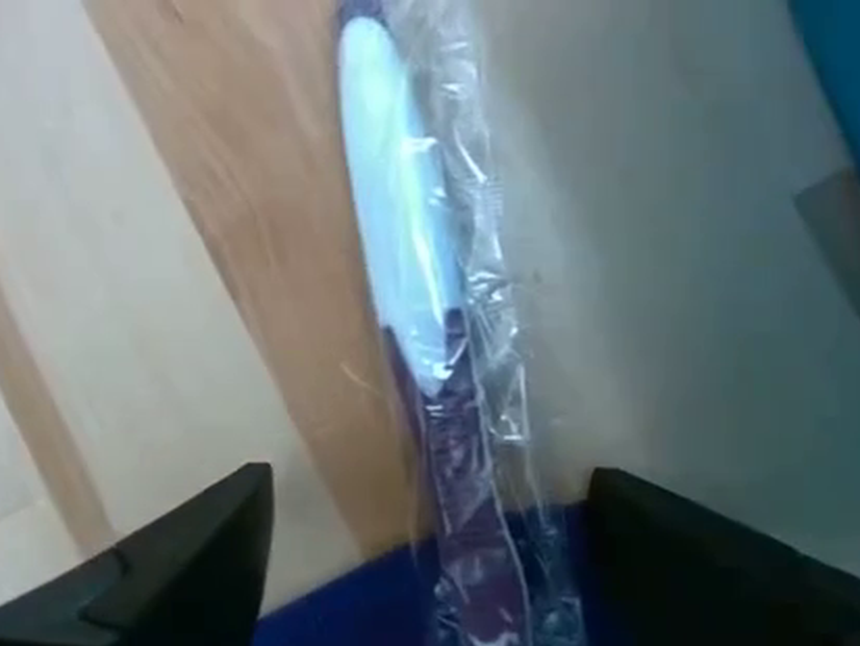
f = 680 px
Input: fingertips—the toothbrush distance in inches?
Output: roughly 1.6 inches
